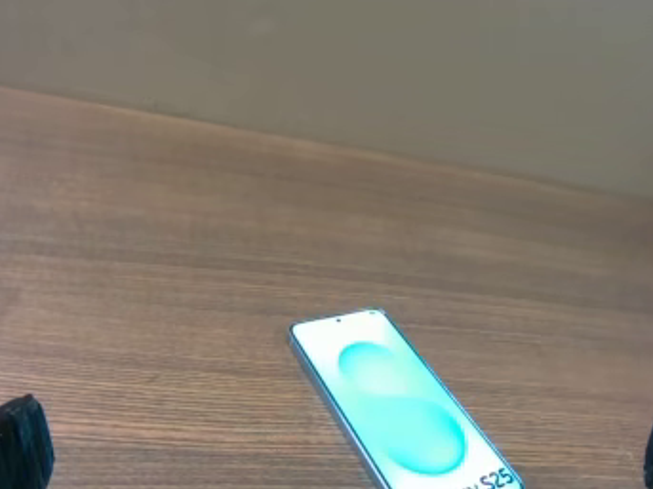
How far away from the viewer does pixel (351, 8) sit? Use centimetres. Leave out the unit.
55.9
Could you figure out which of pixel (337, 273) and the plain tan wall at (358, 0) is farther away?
plain tan wall at (358, 0)
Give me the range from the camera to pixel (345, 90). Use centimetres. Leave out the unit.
60.5
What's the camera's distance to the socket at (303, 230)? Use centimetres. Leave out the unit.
can't see any socket
